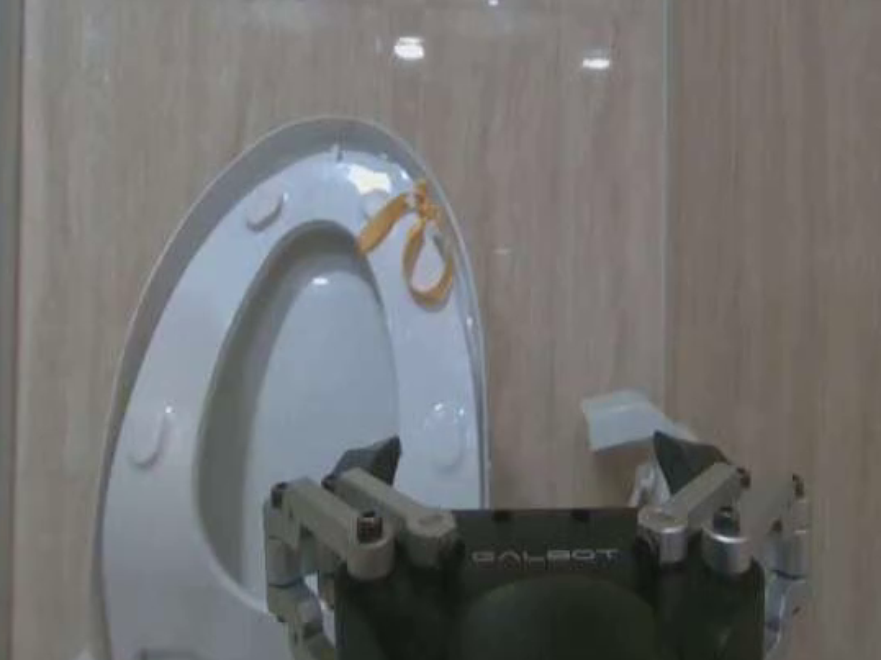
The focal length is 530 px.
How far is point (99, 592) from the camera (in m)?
0.496
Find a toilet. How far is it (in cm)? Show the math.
Position in the image: (287, 346)
Edges: (115, 396), (483, 396)
Size in pixels = 483 - 115 = 368 px
Actual size: about 38.1 cm
Depth = focal length * actual size / size in pixels = 530 * 38.1 / 368 = 54.9 cm
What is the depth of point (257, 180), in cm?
62.0
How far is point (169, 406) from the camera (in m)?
0.531
